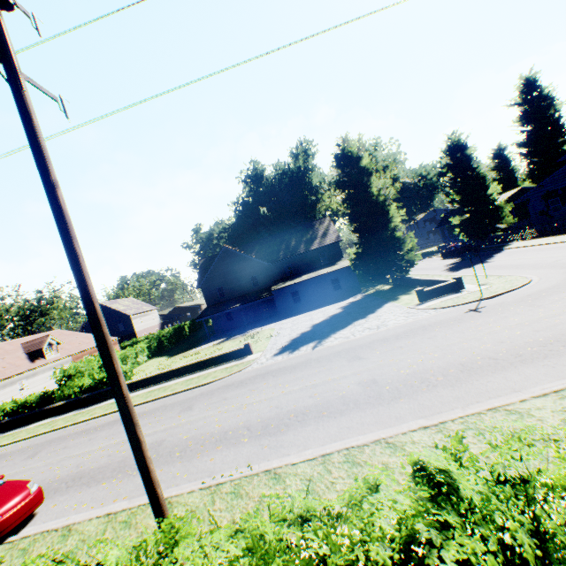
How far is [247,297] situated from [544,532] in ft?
115

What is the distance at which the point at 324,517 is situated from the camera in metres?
3.16

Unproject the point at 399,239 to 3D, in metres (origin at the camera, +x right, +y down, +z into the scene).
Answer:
(10.83, -4.08, 26.34)

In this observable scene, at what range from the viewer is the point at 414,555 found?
2514mm

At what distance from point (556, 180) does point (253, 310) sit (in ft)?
125

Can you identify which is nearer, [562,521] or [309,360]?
[562,521]

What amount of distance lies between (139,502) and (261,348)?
13.9m

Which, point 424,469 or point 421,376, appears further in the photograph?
point 421,376

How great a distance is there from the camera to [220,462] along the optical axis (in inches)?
312

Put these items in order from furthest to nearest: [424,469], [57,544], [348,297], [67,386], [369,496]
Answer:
1. [348,297]
2. [67,386]
3. [57,544]
4. [424,469]
5. [369,496]

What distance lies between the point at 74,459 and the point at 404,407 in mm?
12919

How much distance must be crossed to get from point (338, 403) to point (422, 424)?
2922 mm

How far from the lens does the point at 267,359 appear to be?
1697 cm

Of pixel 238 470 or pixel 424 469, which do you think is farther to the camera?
pixel 238 470

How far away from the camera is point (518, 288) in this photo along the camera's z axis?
48.7 ft

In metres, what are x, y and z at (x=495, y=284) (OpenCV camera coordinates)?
(12.69, 0.08, 16.89)

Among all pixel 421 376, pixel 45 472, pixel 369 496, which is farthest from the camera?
pixel 45 472

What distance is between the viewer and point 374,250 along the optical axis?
28156mm

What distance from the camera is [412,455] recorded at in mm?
3414

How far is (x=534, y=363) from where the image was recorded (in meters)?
7.75

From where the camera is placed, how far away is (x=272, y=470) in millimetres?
6715

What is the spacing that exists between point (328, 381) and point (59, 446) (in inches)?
532

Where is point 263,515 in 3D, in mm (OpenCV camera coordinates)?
(-386, 4502, 5488)
